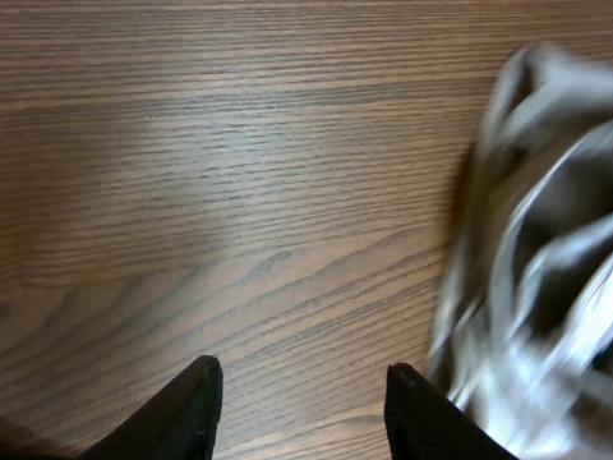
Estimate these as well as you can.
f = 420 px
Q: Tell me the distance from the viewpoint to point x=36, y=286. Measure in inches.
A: 8.2 inches.
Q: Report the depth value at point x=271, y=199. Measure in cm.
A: 24.1 centimeters.
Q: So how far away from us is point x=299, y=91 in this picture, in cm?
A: 23.6 centimeters.
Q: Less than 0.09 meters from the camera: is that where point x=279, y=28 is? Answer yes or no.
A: No.
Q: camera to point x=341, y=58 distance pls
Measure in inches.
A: 9.5 inches.
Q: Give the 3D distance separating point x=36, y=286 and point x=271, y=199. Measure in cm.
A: 12.9 centimeters.
